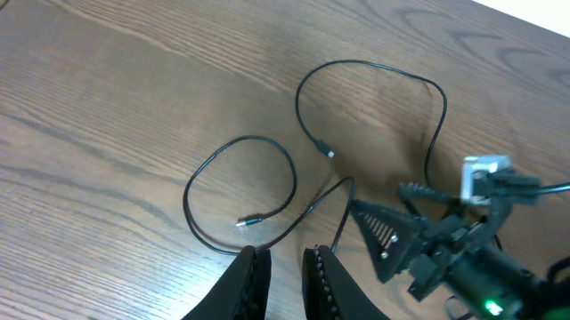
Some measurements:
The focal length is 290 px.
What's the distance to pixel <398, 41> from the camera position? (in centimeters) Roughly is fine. approximately 52 cm
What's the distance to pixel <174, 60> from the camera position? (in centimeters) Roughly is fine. approximately 46 cm
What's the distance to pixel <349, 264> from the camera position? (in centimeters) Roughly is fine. approximately 40 cm
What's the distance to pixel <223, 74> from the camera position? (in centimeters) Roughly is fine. approximately 46 cm
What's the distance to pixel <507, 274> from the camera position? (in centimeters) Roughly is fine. approximately 23 cm
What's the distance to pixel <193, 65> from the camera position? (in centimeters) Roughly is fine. approximately 46 cm
